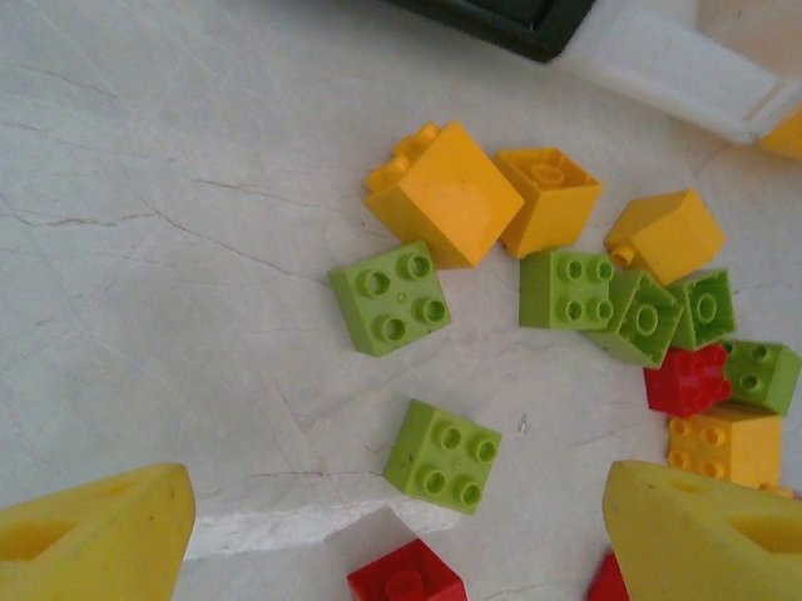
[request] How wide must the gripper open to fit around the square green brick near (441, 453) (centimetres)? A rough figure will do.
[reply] About 4 centimetres, judging by the image.
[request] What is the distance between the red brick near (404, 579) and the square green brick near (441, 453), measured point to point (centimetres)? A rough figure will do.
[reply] Roughly 5 centimetres in a straight line.
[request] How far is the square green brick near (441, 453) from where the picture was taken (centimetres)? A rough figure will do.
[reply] About 17 centimetres.
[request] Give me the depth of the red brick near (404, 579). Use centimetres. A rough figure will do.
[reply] 17 centimetres or so.
